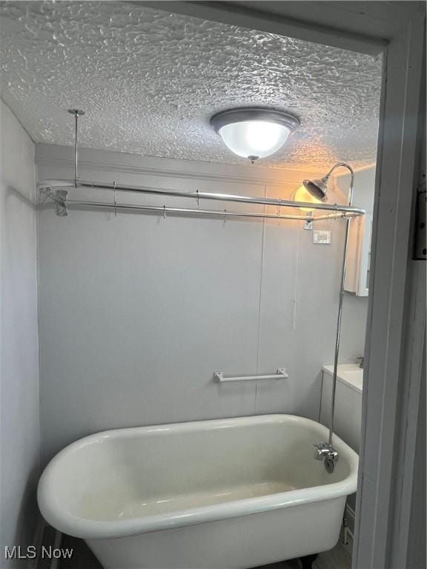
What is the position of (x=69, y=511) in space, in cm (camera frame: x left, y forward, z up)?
(61, 145, -96)

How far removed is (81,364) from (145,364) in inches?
14.7

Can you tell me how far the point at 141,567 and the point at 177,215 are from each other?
68.8 inches

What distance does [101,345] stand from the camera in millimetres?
2047

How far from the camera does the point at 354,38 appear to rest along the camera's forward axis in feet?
1.84

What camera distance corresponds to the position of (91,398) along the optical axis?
6.79 ft

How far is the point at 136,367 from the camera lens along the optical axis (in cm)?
212

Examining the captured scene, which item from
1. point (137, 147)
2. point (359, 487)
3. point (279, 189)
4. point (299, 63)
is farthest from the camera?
point (279, 189)

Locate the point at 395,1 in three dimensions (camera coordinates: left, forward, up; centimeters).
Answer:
(-26, 50, 41)

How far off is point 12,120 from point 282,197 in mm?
1552

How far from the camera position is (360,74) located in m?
1.01

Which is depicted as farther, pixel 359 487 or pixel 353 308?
pixel 353 308

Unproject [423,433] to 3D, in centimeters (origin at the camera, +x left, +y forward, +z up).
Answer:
(-32, 51, -22)

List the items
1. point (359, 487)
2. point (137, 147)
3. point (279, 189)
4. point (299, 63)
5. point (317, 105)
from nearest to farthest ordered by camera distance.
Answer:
point (359, 487), point (299, 63), point (317, 105), point (137, 147), point (279, 189)

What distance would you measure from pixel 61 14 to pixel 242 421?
217 cm

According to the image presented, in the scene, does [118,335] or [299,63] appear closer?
[299,63]

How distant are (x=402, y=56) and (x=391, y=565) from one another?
0.82 meters

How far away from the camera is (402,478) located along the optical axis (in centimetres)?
55

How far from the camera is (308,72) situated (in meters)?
1.01

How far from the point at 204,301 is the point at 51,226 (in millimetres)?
995

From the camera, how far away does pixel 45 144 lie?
6.03 ft

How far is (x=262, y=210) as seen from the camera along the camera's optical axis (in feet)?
7.30

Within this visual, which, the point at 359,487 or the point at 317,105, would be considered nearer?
the point at 359,487
